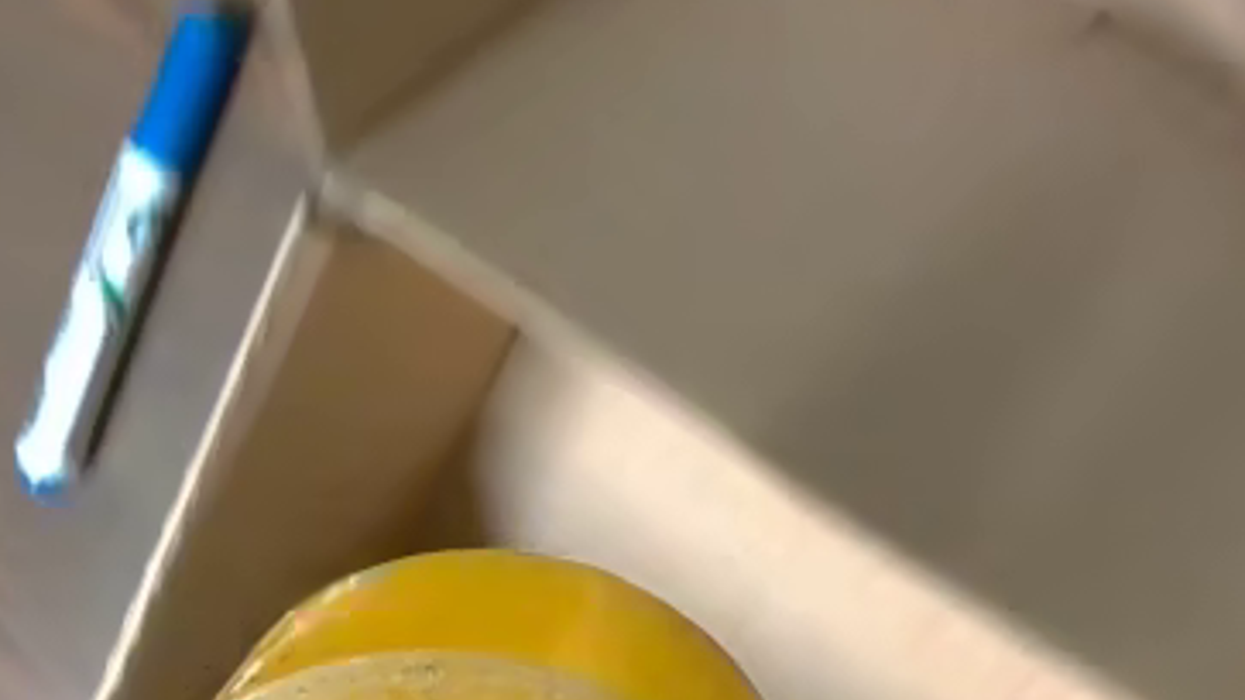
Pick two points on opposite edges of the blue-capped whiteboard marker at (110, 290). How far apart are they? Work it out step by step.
True size ~ 14.4 cm
Endpoints: (34, 492), (219, 4)
Size in the image = sqrt((219 - 34)**2 + (492 - 4)**2) = 522 px
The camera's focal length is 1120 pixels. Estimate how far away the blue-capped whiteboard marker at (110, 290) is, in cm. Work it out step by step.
Distance from the camera = focal length * true size / size in the image = 1120 * 14.4 / 522 = 30.9 cm
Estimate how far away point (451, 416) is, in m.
0.267
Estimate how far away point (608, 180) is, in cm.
17.7
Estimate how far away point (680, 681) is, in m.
0.086
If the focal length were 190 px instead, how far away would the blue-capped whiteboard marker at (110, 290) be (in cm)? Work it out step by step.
Distance from the camera = focal length * true size / size in the image = 190 * 14.4 / 522 = 5.2 cm
